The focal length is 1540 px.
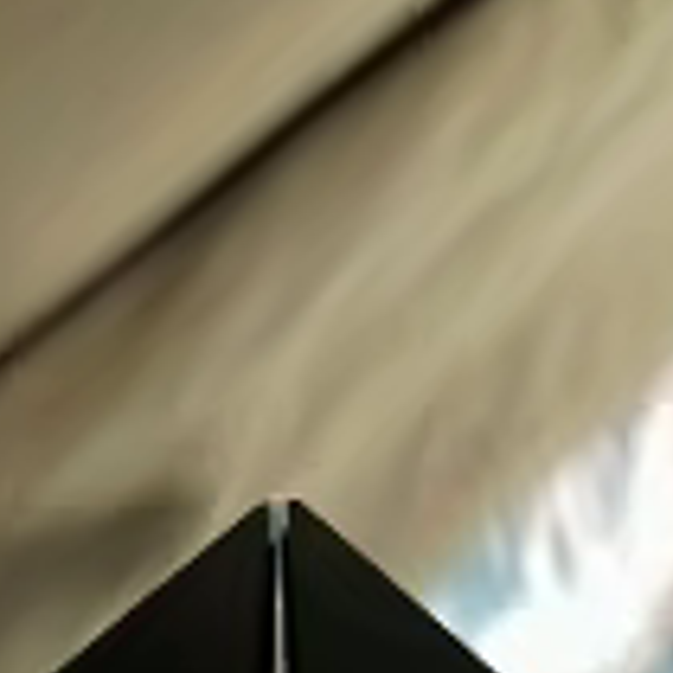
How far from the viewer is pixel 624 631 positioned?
38.0 centimetres

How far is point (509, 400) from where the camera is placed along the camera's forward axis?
30.1 cm

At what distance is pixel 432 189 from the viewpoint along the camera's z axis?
25.7cm

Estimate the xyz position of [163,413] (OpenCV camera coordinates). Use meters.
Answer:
(-0.026, 0.012, 0.235)

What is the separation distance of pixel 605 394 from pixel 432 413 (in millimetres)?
57

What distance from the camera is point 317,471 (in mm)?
267

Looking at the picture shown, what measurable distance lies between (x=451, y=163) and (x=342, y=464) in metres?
0.056

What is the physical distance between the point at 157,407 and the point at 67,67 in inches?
2.33

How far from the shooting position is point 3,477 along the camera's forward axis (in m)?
0.217

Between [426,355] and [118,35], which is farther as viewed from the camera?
[426,355]

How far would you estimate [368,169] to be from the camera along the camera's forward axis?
244mm

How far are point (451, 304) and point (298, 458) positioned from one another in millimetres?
40

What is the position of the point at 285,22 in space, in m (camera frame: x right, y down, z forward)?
(-0.007, -0.045, 0.218)

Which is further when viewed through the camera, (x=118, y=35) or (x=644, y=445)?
(x=644, y=445)

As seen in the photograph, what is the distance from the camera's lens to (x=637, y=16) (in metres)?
0.277

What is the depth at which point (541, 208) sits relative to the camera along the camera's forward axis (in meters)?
0.281

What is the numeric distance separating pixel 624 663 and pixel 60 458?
209 millimetres

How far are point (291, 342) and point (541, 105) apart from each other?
0.206ft

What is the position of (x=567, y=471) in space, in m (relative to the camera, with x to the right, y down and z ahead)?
(0.049, 0.029, 0.329)

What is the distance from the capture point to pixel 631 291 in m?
0.316

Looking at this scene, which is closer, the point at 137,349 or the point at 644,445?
the point at 137,349
